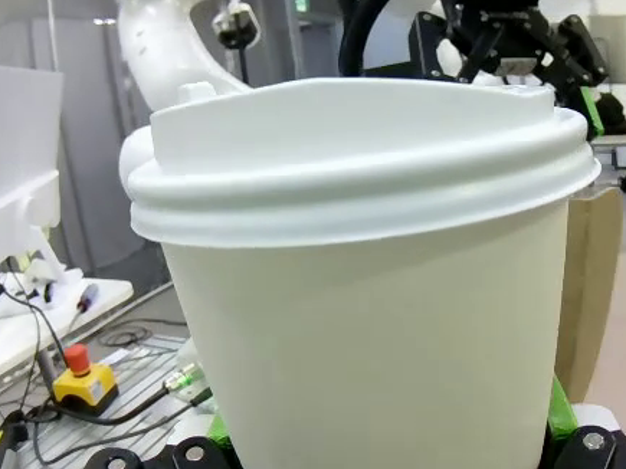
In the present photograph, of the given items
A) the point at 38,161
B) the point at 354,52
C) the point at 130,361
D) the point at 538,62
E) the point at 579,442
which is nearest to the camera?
the point at 579,442

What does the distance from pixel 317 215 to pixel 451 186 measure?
1.7 cm

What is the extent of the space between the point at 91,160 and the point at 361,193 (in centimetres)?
352.8

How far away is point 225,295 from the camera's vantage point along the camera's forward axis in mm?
73

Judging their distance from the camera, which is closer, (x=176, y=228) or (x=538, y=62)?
(x=176, y=228)

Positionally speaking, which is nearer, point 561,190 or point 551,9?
point 561,190

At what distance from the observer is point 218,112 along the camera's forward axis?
0.225ft

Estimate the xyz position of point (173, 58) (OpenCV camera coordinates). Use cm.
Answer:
(-18.4, -22.6, 64.0)

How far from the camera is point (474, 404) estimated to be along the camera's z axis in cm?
7.4

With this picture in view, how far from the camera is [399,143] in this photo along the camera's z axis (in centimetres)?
6.4

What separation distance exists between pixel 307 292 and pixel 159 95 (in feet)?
2.119

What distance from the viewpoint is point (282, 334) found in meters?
0.071

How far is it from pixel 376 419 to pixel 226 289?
0.029 meters

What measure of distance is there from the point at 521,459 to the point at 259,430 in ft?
0.158

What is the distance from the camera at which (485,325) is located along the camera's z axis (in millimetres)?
70

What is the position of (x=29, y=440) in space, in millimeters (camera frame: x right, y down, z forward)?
(-446, 315, 687)

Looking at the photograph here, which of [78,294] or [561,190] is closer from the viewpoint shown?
[561,190]

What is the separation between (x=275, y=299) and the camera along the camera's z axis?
0.226 feet

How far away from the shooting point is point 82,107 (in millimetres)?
3112

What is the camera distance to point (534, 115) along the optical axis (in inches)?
2.64

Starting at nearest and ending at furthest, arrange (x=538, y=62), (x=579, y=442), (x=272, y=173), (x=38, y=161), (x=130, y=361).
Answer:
(x=272, y=173) < (x=579, y=442) < (x=538, y=62) < (x=130, y=361) < (x=38, y=161)

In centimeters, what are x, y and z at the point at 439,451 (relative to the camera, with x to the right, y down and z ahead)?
(1.9, 3.4, 7.6)

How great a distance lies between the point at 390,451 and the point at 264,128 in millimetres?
51
